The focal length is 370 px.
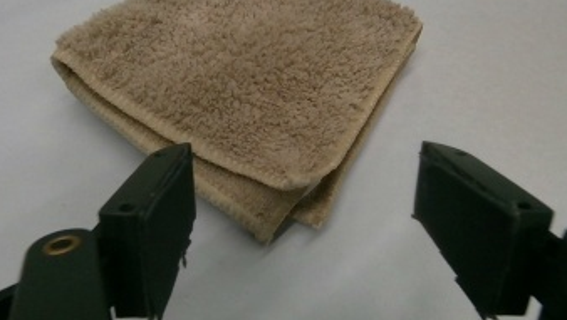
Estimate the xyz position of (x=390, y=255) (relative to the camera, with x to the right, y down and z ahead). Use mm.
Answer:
(41, 37, 143)

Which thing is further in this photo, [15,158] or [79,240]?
[15,158]

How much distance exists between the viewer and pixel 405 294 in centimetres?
13.7

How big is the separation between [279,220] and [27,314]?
0.09m

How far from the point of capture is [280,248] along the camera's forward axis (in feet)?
0.46

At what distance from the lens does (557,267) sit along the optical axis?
6.6cm

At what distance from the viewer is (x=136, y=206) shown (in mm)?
70

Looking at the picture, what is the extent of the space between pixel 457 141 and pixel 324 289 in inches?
3.67

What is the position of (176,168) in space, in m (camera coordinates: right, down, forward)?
(-0.026, 0.002, 0.087)

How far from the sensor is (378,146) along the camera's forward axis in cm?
16.6

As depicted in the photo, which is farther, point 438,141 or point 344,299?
point 438,141

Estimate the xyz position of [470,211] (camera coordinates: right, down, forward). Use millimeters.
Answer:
(40, 11, 81)

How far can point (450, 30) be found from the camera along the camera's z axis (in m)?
0.21

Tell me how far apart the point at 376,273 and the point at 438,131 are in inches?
2.98

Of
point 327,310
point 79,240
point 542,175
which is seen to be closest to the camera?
point 79,240

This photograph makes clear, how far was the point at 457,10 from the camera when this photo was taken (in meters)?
0.22

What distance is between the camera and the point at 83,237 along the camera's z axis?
6.6 cm

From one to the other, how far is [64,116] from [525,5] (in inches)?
10.48

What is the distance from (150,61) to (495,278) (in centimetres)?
14.6

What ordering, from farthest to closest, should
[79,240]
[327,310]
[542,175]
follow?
1. [542,175]
2. [327,310]
3. [79,240]

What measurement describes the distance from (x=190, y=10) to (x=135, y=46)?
34 mm

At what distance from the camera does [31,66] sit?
0.561 ft

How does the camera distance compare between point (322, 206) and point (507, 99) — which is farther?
point (507, 99)
